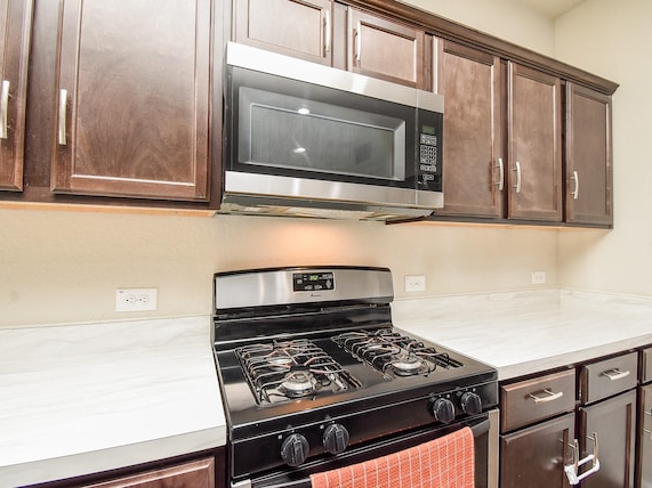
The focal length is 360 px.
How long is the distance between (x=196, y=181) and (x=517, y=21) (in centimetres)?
228

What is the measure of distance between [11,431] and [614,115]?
2.84 meters

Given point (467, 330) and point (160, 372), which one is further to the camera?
point (467, 330)

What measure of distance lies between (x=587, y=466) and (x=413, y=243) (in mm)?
1150

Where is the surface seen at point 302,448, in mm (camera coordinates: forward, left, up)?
(815, 54, -468)

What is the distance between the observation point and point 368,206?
1.27m

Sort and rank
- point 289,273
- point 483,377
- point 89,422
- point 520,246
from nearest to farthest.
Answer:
point 89,422 → point 483,377 → point 289,273 → point 520,246

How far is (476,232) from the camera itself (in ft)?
6.59

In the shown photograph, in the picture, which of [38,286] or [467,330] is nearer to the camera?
[38,286]

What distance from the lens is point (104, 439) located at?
2.45 ft

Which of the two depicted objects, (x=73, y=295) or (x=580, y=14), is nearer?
(x=73, y=295)

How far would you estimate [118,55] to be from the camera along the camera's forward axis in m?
1.04

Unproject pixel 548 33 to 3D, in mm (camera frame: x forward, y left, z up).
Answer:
(2319, -1492, 1410)

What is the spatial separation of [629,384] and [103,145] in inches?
84.2

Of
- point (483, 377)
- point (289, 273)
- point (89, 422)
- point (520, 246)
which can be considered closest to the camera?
point (89, 422)

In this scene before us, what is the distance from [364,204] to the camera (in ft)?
4.10

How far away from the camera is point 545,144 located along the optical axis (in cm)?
172

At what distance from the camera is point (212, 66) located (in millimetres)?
1133

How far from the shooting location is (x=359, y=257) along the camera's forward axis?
1710 mm

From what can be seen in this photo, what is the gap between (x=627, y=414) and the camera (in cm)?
145

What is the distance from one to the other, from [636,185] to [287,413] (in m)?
2.21

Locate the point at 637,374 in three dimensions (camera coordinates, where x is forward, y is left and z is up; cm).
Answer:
(148, -135, -57)

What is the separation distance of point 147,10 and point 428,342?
147 cm
